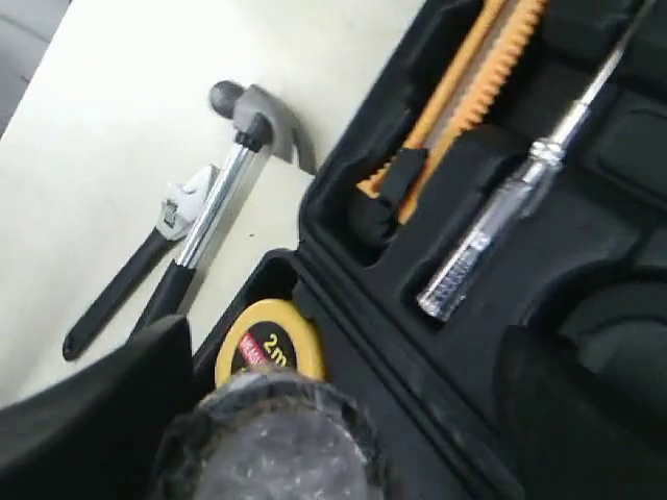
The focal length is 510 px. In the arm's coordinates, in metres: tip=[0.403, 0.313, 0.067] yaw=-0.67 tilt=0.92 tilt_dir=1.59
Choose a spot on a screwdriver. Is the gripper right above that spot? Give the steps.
Screwdriver: pixel (501, 214)
Spot straight below the gripper: (452, 381)
Error right in the picture ≈ 0.019 m
Error up in the picture ≈ 0.053 m
Picture right, in the arm's axes = (cos(yaw), sin(yaw)) = (cos(-0.67), sin(-0.67)) = (0.784, -0.621)
Picture up, in the arm's axes = (-sin(yaw), cos(yaw)) = (0.621, 0.784)
Move = error right × picture right + error up × picture up = 0.019 × (0.784, -0.621) + 0.053 × (0.621, 0.784) = (0.048, 0.030) m
Target = tip + move = (0.403, 0.313) + (0.048, 0.030) = (0.451, 0.343) m
Distance to move = √(0.048² + 0.030²) = 0.057 m
Lined up (within 0.02 m)? 0.057 ≥ 0.02, so no
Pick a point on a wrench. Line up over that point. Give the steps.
Wrench: pixel (131, 279)
Spot straight below the gripper: (452, 381)
Error right in the picture ≈ -0.243 m
Error up in the picture ≈ 0.067 m
Picture right, in the arm's axes = (cos(yaw), sin(yaw)) = (cos(-0.67), sin(-0.67)) = (0.784, -0.621)
Picture up, in the arm's axes = (-sin(yaw), cos(yaw)) = (0.621, 0.784)
Move = error right × picture right + error up × picture up = -0.243 × (0.784, -0.621) + 0.067 × (0.621, 0.784) = (-0.149, 0.203) m
Target = tip + move = (0.403, 0.313) + (-0.149, 0.203) = (0.254, 0.516) m
Distance to move = √((-0.149)² + 0.203²) = 0.252 m
Lined up before moving (within 0.02 m)? 0.252 ≥ 0.02, so no
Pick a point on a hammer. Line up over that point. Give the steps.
Hammer: pixel (224, 189)
Spot straight below the gripper: (452, 381)
Error right in the picture ≈ -0.152 m
Error up in the picture ≈ 0.110 m
Picture right, in the arm's axes = (cos(yaw), sin(yaw)) = (cos(-0.67), sin(-0.67)) = (0.784, -0.621)
Picture up, in the arm's axes = (-sin(yaw), cos(yaw)) = (0.621, 0.784)
Move = error right × picture right + error up × picture up = -0.152 × (0.784, -0.621) + 0.110 × (0.621, 0.784) = (-0.051, 0.181) m
Target = tip + move = (0.403, 0.313) + (-0.051, 0.181) = (0.352, 0.494) m
Distance to move = √((-0.051)² + 0.181²) = 0.188 m
Lined up before moving (within 0.02 m)? 0.188 ≥ 0.02, so no
